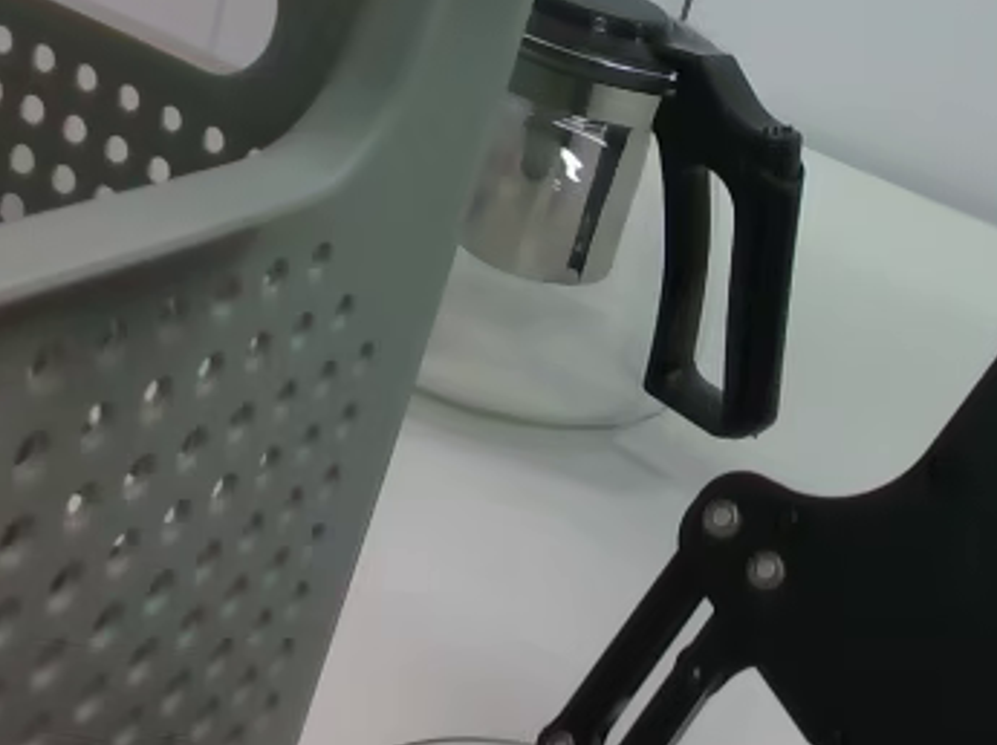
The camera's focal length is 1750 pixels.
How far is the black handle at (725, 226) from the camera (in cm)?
49.9
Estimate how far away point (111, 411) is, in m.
0.195
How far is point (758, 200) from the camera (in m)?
0.480
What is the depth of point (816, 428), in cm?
57.8
